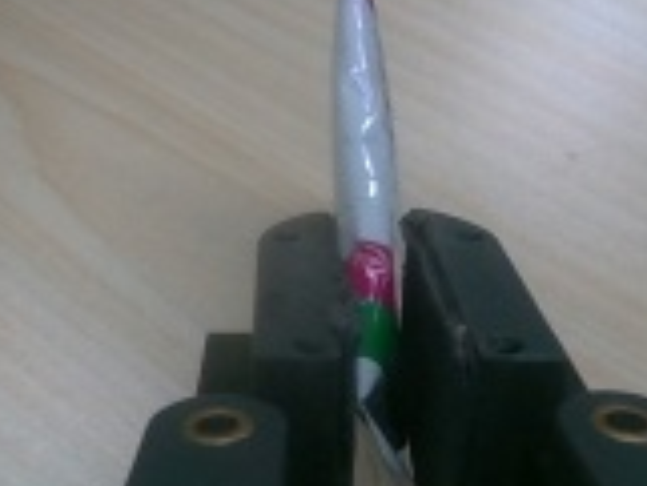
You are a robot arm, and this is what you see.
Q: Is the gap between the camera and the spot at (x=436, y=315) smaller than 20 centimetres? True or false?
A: true
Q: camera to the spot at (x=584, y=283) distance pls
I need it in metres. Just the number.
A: 0.172
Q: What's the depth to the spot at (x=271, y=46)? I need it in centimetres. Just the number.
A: 19.7
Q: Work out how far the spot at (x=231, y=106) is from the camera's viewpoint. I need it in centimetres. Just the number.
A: 18.4
